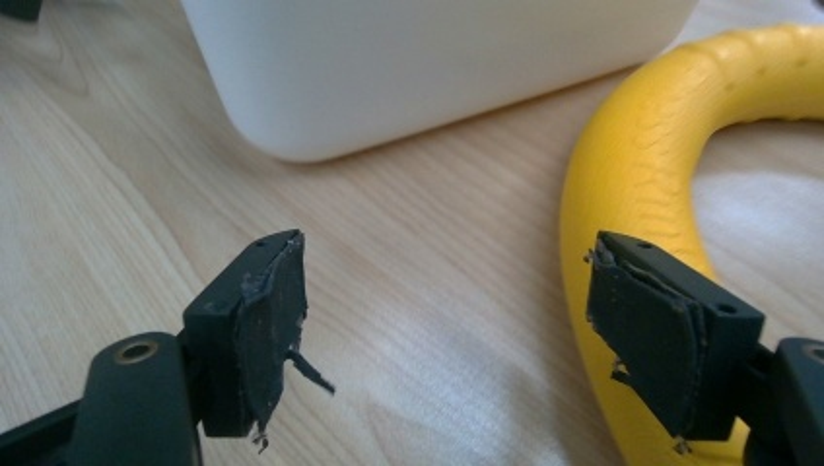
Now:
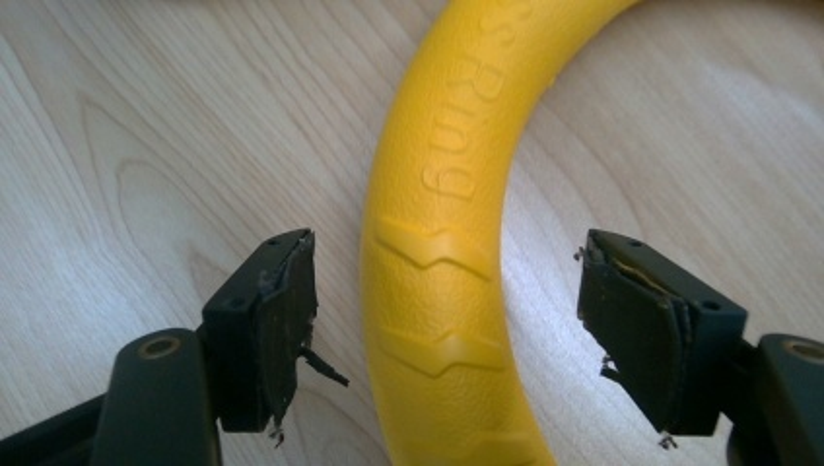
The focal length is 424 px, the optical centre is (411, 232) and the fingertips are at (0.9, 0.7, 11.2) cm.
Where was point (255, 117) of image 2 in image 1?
[407, 259]
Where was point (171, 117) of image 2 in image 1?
[325, 268]
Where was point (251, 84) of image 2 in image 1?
[398, 232]
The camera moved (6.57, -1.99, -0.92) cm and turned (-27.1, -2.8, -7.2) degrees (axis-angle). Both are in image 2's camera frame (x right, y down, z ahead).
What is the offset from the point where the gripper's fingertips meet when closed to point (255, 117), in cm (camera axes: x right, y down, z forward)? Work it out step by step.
In image 1: (407, 259)
Lens distortion: small
Corrected for the turn = (407, 259) rotated by (27.1, 2.8, 7.2) degrees = (439, 49)
Shift in x = 439 - 255 = 184 px
Pixels from centre = 439 - 411 = 28 px
Depth = (focal length × move right - pixels from centre × move ahead) / shift = (424 × 6.57 - 28 × (-0.92)) / 184 = (2785.68 - (-25.76)) / 184 = 2811.44 / 184 = 15.3 cm
Right of the camera = (x - centre x) × depth / focal length = (255 - 411) × 15.3 / 424 = -5.6 cm
Down from the camera = (y - centre y) × depth / focal length = (117 - 232) × 15.3 / 424 = -4.1 cm
From the fingertips = (right, down, depth) - fingertips = (-5.6, -4.1, 15.3) - (0.9, 0.7, 11.2) = (-6.5, -4.8, 4.1) cm
Between the fingers? no
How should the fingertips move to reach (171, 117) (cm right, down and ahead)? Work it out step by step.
In image 1: (325, 268)
Lens distortion: small
Corrected for the turn = (325, 268) rotated by (27.1, 2.8, 7.2) degrees = (350, 49)
Shift in x = 350 - 171 = 179 px
Pixels from centre = 350 - 411 = -61 px
Depth = (focal length × move right - pixels from centre × move ahead) / shift = (424 × 6.57 - (-61) × (-0.92)) / 179 = (2785.68 - 56.12) / 179 = 2729.56 / 179 = 15.2 cm
Right of the camera = (x - centre x) × depth / focal length = (171 - 411) × 15.2 / 424 = -8.6 cm
Down from the camera = (y - centre y) × depth / focal length = (117 - 232) × 15.2 / 424 = -4.1 cm
From the fingertips = (right, down, depth) - fingertips = (-8.6, -4.1, 15.2) - (0.9, 0.7, 11.2) = (-9.5, -4.8, 4.0) cm
Between the fingers? no
